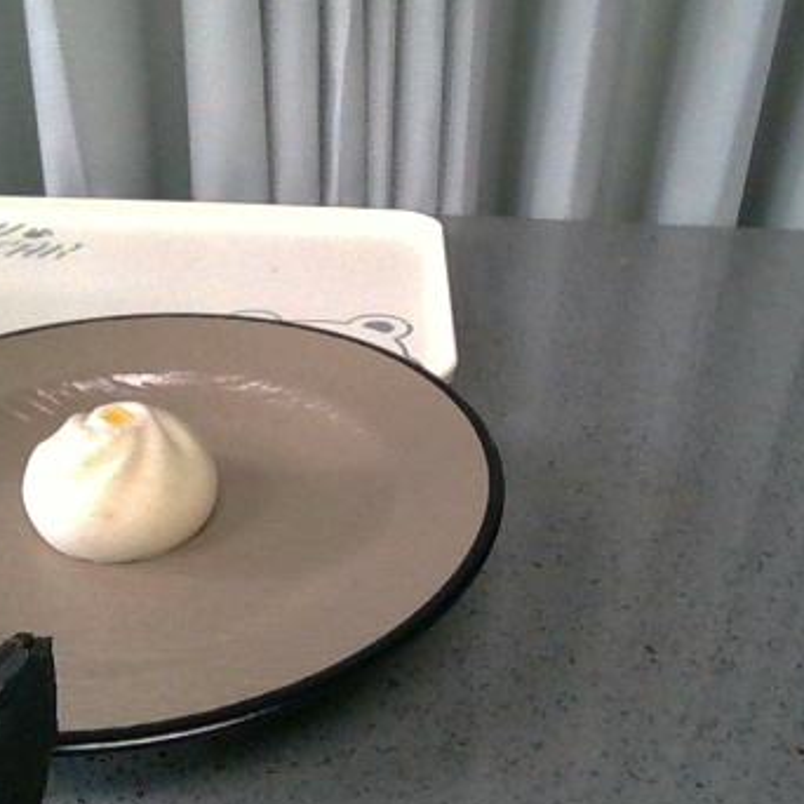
Question: which way to slide the bun so it lines up with the gripper, left or right in the photo?
Answer: right

Question: in this photo, which way does the bun have to slide to end up at the plate located at 363,534: right or left?
Answer: right

Question: Would moving the gripper ahead by 0.08 metres carry its fingertips past the bun? Return a boolean.
Answer: false

